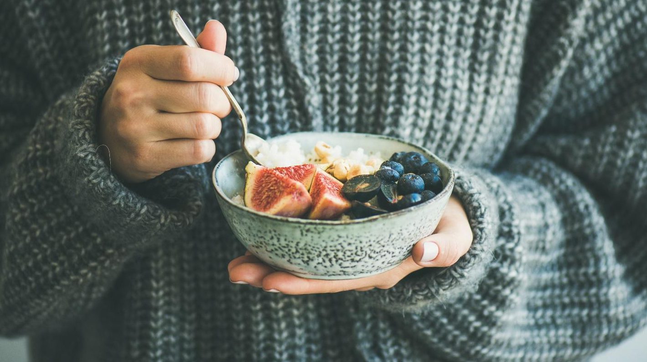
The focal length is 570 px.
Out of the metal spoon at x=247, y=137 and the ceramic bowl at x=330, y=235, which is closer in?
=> ceramic bowl
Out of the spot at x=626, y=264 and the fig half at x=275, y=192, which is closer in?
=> fig half at x=275, y=192
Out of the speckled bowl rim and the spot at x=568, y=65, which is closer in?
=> speckled bowl rim
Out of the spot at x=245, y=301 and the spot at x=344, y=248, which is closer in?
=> spot at x=344, y=248
